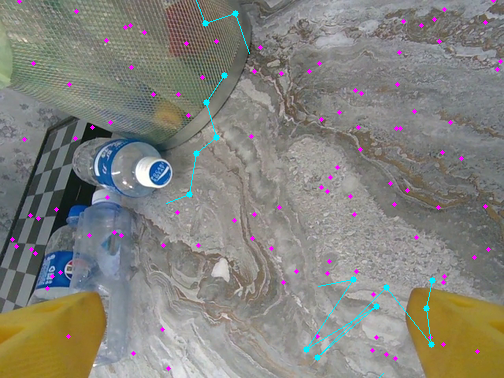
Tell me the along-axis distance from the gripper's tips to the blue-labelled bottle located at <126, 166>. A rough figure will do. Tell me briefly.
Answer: The blue-labelled bottle located at <126, 166>: 0.22 m.
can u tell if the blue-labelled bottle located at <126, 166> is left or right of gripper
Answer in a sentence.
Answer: I'd say left.
